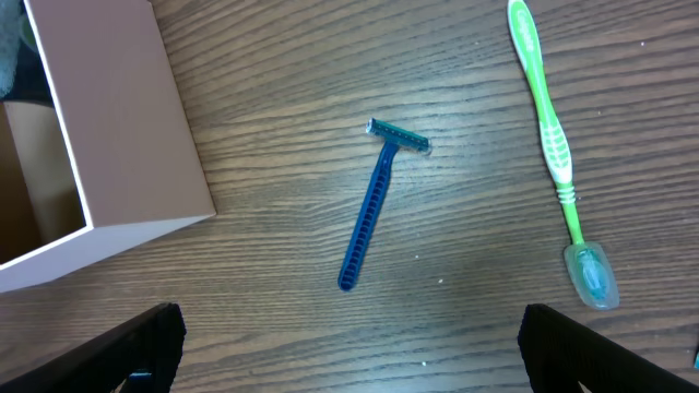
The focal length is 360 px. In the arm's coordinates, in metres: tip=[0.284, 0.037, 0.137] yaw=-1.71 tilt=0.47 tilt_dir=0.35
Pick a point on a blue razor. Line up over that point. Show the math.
Blue razor: pixel (377, 207)
Where the gripper would land: (399, 244)
Offset right in the image ≈ -0.015 m
Offset up in the image ≈ 0.024 m
Image right, in the arm's axes = (cos(yaw), sin(yaw)) = (cos(-1.71), sin(-1.71)) = (-0.139, -0.990)
Image up, in the arm's axes = (-sin(yaw), cos(yaw)) = (0.990, -0.139)
Move = offset right × image right + offset up × image up = -0.015 × (-0.139, -0.990) + 0.024 × (0.990, -0.139) = (0.026, 0.012) m
New position = tip + move = (0.284, 0.037) + (0.026, 0.012) = (0.310, 0.049) m
Length of the move = √(0.026² + 0.012²) = 0.029 m
Lined up before the move (within 0.02 m)? 0.029 ≥ 0.02, so no
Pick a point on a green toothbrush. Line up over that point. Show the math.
Green toothbrush: pixel (552, 135)
Where the gripper would land: (399, 244)
Offset right in the image ≈ 0.089 m
Offset up in the image ≈ 0.069 m
Image right, in the arm's axes = (cos(yaw), sin(yaw)) = (cos(-1.71), sin(-1.71)) = (-0.139, -0.990)
Image up, in the arm's axes = (-sin(yaw), cos(yaw)) = (0.990, -0.139)
Move = offset right × image right + offset up × image up = 0.089 × (-0.139, -0.990) + 0.069 × (0.990, -0.139) = (0.056, -0.098) m
New position = tip + move = (0.284, 0.037) + (0.056, -0.098) = (0.340, -0.061) m
Length of the move = √(0.056² + (-0.098)²) = 0.113 m
Lined up before the move (within 0.02 m)? 0.113 ≥ 0.02, so no
